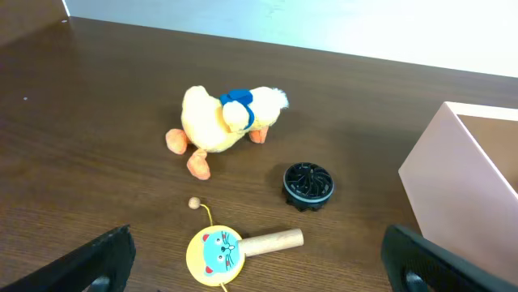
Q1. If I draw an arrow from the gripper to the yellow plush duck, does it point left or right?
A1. left

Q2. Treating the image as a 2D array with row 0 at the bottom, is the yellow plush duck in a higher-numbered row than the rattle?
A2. yes

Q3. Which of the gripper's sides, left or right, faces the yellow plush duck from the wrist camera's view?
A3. left

